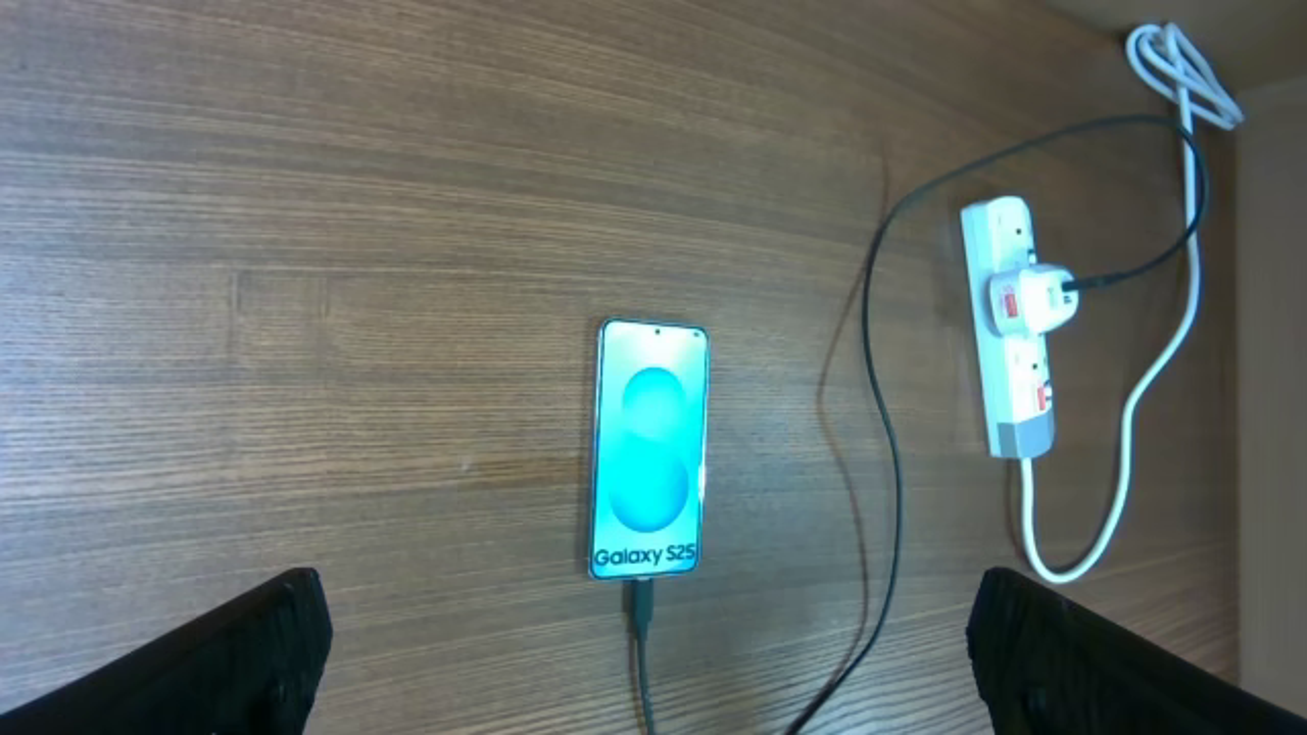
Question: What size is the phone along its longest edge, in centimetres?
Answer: around 14.5 cm

